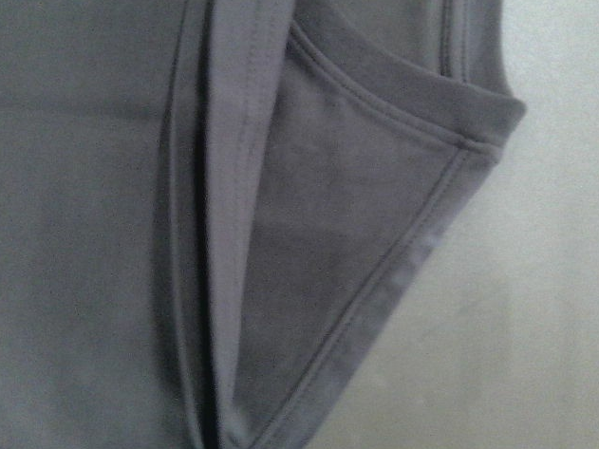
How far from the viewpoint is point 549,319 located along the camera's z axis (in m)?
0.155

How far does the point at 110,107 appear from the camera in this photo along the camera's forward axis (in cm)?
14.9

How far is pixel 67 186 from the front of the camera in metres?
0.147

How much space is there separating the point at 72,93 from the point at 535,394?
7.51 inches

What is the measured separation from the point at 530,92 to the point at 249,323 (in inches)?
5.16

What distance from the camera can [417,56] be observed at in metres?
0.157

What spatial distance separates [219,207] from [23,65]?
0.269 ft

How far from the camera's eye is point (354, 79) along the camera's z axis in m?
0.155

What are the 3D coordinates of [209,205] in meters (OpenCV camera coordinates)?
(-0.030, -0.006, 0.148)

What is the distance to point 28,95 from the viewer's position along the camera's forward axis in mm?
148

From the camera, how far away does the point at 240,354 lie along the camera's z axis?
14.7 cm

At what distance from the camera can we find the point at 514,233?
157 mm

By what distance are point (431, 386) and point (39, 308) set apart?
13.4 cm

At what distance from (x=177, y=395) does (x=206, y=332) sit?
2.2cm

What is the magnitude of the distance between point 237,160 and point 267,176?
0.011 metres

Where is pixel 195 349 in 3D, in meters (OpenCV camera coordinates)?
(-0.034, 0.041, 0.145)

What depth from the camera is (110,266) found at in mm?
146

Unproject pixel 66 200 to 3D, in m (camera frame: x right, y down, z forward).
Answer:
(-0.077, -0.008, 0.146)
